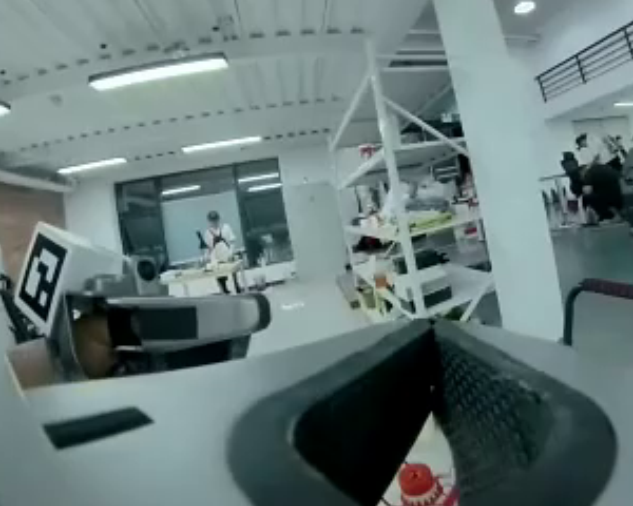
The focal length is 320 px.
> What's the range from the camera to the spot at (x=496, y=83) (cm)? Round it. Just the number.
118
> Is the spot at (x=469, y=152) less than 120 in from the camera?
Yes
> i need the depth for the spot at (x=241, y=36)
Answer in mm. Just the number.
2588
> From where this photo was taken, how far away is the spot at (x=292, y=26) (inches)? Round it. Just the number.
97
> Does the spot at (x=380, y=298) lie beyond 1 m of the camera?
Yes
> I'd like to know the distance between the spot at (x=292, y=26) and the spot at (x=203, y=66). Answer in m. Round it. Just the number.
0.85
